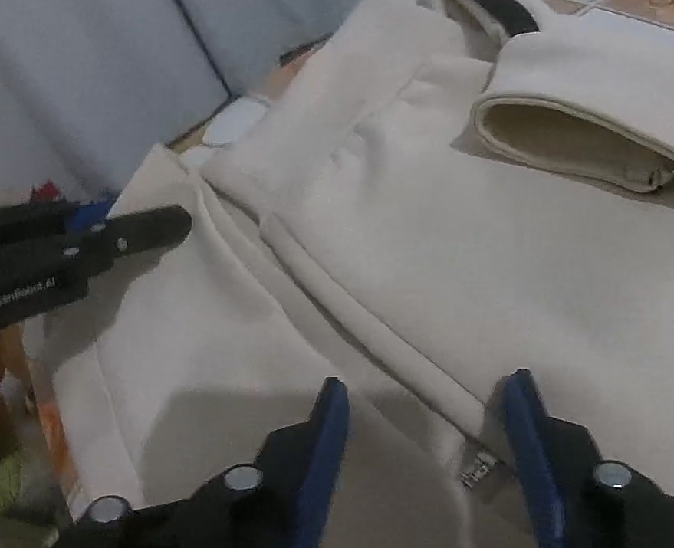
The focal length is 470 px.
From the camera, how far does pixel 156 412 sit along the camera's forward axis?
6.84 inches

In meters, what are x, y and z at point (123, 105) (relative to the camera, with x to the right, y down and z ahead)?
(-0.654, -0.490, 1.250)

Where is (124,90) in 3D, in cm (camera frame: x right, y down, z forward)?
(-64.9, -52.8, 122.9)

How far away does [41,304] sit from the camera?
0.501 ft

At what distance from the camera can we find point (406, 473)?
121 mm

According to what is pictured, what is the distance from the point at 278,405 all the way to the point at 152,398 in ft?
0.212

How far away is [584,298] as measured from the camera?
12.9cm

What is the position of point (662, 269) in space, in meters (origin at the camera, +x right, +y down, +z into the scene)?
(0.101, -0.002, 0.123)

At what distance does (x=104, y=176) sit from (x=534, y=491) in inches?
59.33

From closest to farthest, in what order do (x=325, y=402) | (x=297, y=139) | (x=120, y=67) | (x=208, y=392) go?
(x=325, y=402), (x=208, y=392), (x=297, y=139), (x=120, y=67)

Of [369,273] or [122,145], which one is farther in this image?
[122,145]

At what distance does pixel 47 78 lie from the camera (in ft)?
3.532

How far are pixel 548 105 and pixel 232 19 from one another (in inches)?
53.88

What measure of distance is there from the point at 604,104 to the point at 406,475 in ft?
0.452

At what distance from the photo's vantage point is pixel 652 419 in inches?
3.91

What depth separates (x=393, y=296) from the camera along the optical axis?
5.80 inches

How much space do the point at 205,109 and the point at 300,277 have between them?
1399 millimetres

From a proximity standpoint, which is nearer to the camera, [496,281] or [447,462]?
[447,462]

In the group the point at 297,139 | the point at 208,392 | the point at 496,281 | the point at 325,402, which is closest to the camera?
the point at 325,402

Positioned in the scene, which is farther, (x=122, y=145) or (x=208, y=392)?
(x=122, y=145)

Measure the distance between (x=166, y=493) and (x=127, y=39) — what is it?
1.360 m

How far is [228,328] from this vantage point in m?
0.178

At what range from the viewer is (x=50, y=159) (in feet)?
3.974
